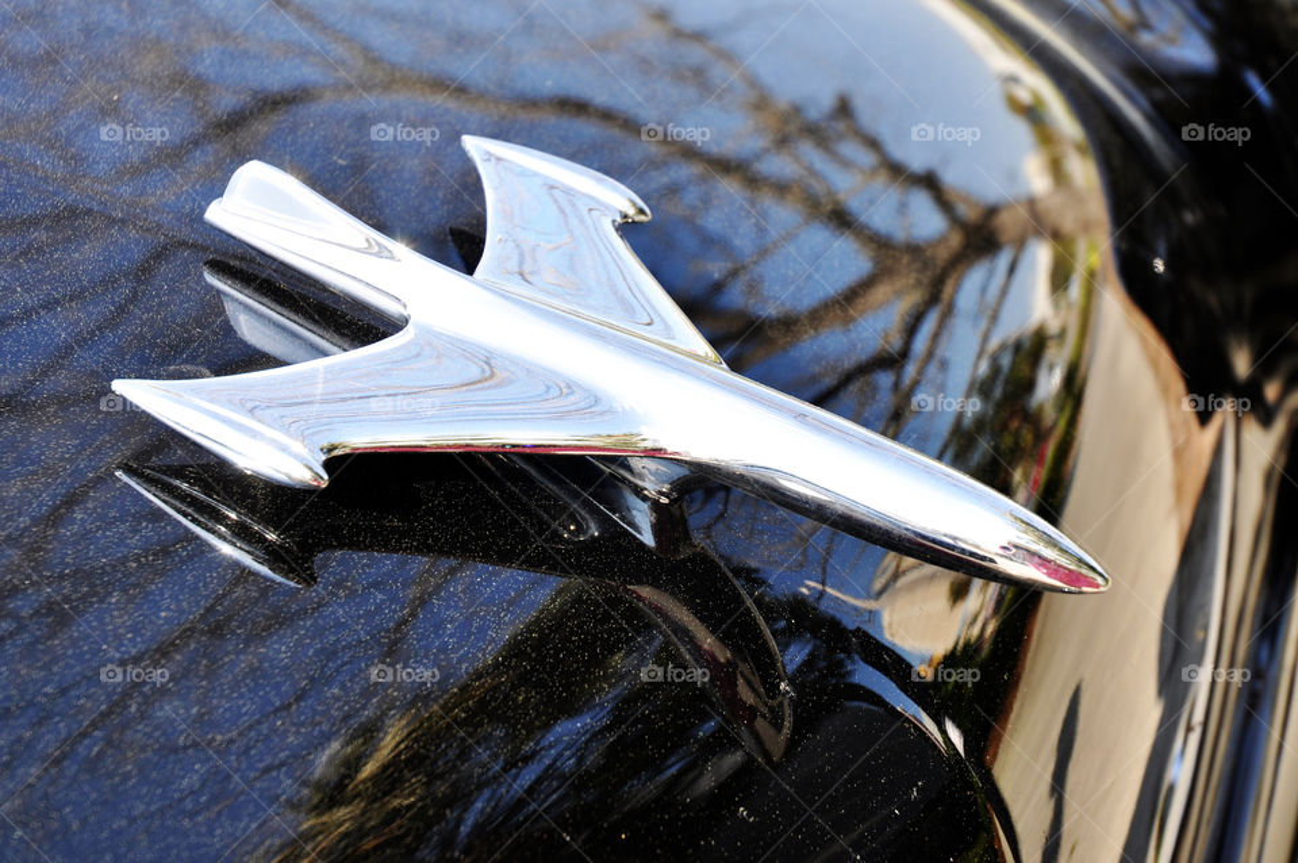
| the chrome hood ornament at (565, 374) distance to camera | 56.7 cm |
